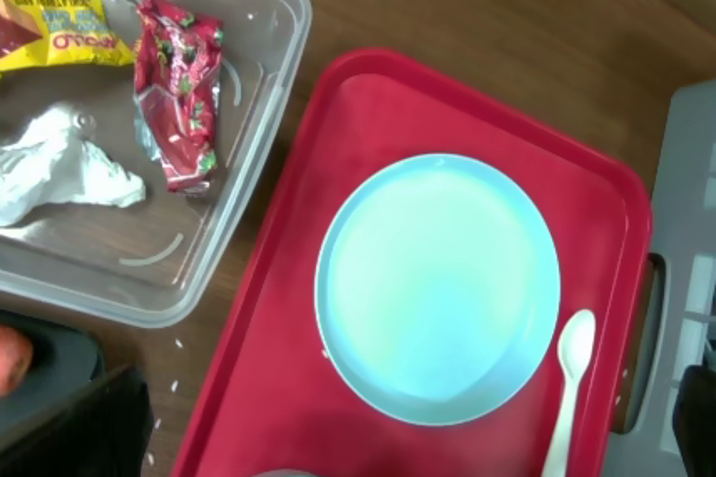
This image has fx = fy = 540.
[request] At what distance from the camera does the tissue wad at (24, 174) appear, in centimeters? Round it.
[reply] Roughly 28 centimeters.
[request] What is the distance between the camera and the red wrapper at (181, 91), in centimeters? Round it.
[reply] Roughly 33 centimeters.
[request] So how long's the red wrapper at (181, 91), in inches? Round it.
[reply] Roughly 4 inches.
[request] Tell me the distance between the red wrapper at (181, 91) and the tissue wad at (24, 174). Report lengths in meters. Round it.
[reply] Roughly 0.09 meters.
